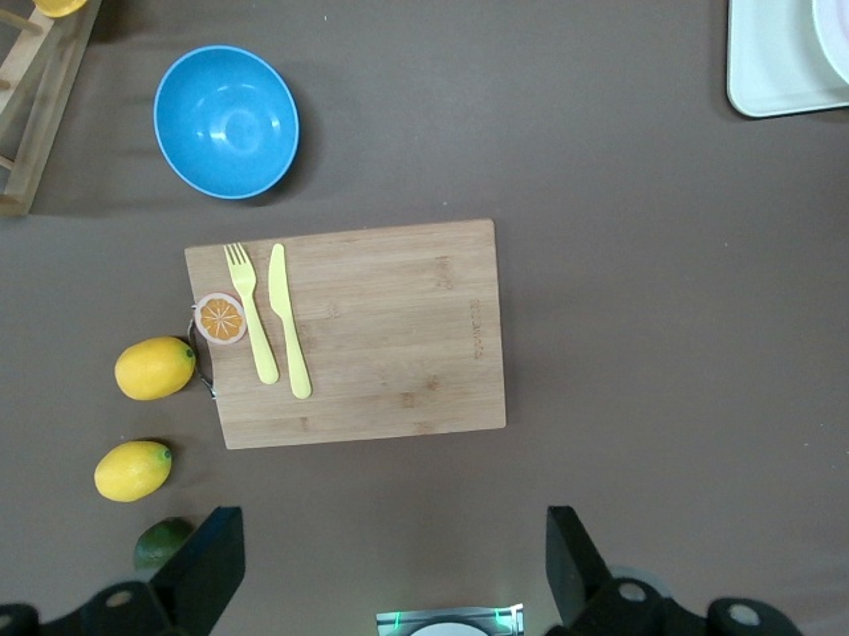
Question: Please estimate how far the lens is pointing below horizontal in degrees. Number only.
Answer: 76

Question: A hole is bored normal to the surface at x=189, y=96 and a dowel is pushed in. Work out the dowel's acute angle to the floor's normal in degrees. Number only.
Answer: 48

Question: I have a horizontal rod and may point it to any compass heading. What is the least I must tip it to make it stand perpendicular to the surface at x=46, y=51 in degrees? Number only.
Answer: 10

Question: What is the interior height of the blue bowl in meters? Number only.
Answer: 0.041

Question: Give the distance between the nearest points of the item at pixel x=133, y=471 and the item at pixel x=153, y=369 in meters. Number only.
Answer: 0.067

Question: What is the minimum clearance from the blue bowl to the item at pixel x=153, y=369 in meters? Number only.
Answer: 0.161

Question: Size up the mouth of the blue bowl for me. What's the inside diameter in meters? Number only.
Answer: 0.124

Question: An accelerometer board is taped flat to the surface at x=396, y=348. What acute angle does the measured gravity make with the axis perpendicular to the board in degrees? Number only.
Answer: 0

